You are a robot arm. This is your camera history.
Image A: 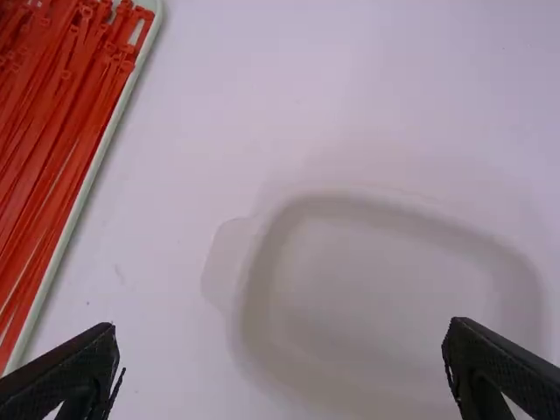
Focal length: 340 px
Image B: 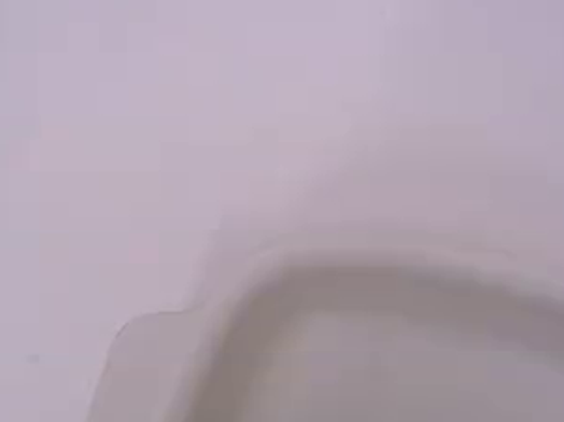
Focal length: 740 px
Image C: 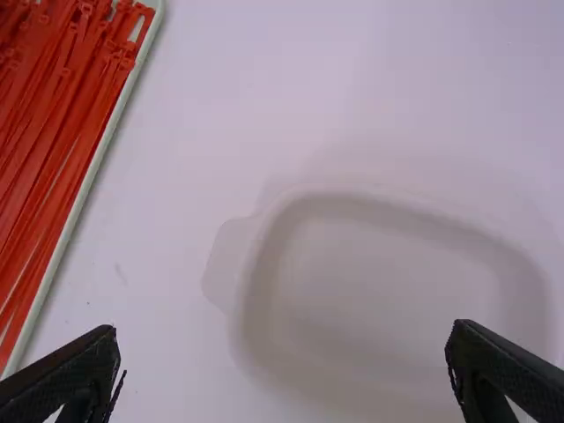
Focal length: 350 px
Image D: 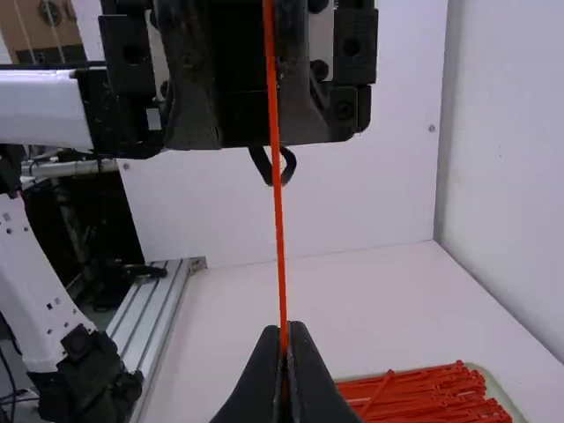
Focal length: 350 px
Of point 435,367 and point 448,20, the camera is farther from point 448,20.
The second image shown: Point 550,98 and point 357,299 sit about 10.7 cm from each other.
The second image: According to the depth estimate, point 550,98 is 28.6 cm from the camera.
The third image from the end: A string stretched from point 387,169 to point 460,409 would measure 9.2 cm.
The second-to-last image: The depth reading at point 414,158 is 26.7 cm.
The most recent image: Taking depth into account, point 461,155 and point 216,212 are 60.8 cm apart.
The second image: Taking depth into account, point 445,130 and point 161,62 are 11.4 cm apart.
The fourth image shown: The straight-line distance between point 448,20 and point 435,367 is 71.2 cm.
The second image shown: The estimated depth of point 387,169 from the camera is 28.0 cm.
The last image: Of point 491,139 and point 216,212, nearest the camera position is point 491,139.
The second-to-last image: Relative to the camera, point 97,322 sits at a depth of 26.4 cm.
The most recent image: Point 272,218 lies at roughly 88.9 cm from the camera.
